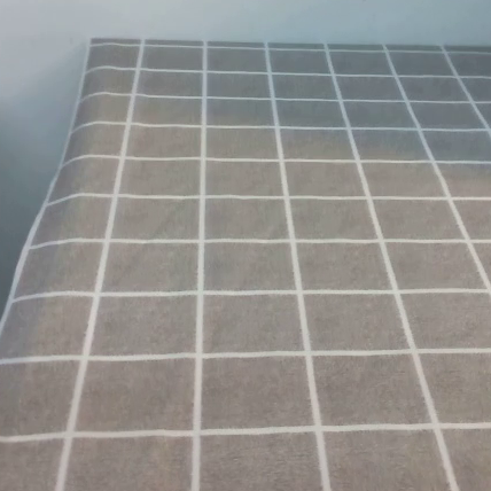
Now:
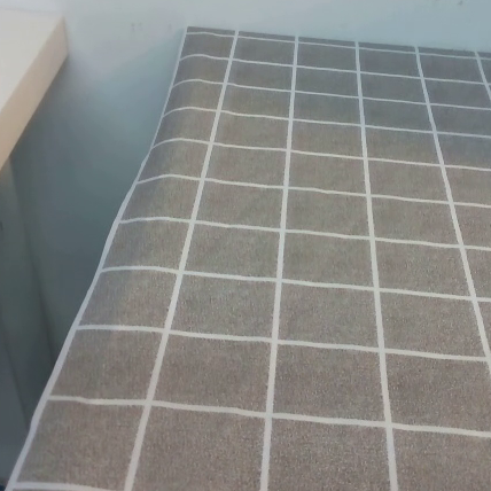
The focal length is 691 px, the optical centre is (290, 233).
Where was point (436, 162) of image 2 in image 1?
[352, 158]
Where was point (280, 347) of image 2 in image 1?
[205, 361]
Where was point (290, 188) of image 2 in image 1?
[207, 197]
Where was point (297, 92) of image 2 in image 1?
[209, 98]
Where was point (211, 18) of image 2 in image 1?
[115, 29]
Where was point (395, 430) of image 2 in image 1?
[325, 433]
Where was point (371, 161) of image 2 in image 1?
[287, 162]
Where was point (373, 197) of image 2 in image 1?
[291, 199]
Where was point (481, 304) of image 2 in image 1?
[403, 297]
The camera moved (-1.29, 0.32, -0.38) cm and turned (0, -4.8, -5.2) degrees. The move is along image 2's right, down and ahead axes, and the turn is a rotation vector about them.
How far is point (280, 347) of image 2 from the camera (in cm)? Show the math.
In image 1: (205, 361)
Lens distortion: small
Corrected for the turn = (205, 361) rotated by (0, 4.8, 5.2) degrees = (252, 354)
Parallax in x = 252 − 280 = -28 px
Pixels from centre = 252 − 290 = -38 px
Depth = (focal length × move right − pixels from centre × move ahead) / parallax = (691 × (-1.29) − (-38) × (-0.38)) / (-28) = (-891.39 − 14.44) / (-28) = -905.83 / (-28) = 32.4 cm
